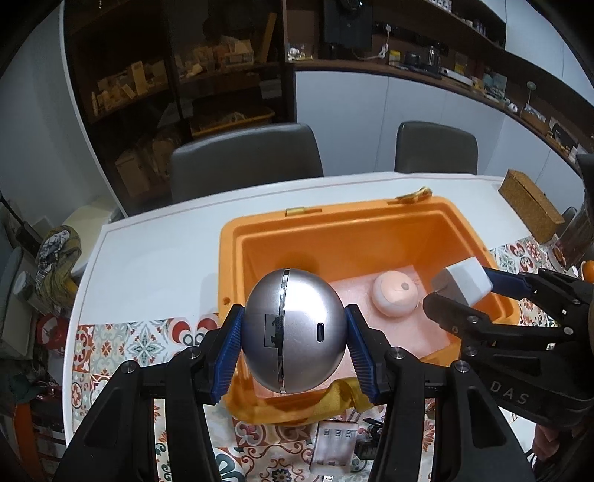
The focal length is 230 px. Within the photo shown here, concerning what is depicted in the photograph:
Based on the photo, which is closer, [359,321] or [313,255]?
[359,321]

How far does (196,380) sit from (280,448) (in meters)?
0.242

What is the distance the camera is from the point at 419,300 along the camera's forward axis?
31.1 cm

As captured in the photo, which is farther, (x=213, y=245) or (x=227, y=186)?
(x=227, y=186)

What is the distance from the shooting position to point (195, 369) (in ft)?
0.221

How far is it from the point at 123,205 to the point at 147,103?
673mm

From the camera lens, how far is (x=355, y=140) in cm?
87.1

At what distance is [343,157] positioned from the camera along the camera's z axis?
92.3cm

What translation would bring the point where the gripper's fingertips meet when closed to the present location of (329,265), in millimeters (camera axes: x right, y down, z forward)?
(46, -17, 172)

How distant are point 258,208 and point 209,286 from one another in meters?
0.197

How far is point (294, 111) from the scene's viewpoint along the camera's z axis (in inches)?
28.36

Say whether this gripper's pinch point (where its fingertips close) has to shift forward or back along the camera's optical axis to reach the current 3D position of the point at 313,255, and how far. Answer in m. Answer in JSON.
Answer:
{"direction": "forward", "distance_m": 0.149}

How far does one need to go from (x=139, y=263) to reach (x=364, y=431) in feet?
1.590

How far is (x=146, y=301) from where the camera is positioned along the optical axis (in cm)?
33.6

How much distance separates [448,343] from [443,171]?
55.9 cm

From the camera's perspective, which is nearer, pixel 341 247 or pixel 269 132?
pixel 341 247

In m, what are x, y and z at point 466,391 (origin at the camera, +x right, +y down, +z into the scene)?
(0.055, 0.045, 0.047)

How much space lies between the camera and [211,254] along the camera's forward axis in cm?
39.8

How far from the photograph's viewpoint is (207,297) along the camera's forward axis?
0.343 m

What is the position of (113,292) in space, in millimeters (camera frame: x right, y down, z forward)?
(-359, 80, 345)

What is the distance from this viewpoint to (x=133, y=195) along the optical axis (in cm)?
91.5

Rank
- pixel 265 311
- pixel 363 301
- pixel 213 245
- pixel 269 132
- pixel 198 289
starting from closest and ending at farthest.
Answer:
1. pixel 265 311
2. pixel 363 301
3. pixel 198 289
4. pixel 213 245
5. pixel 269 132

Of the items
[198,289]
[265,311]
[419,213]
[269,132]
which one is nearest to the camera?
[265,311]

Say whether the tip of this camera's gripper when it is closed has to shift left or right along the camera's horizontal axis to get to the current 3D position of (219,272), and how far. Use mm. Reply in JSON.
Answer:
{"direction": "left", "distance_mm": 66}

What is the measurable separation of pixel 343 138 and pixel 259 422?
37.99 inches

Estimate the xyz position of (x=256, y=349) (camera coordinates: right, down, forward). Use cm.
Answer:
(-1.7, 4.3, 9.4)

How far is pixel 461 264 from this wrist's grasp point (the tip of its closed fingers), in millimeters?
127
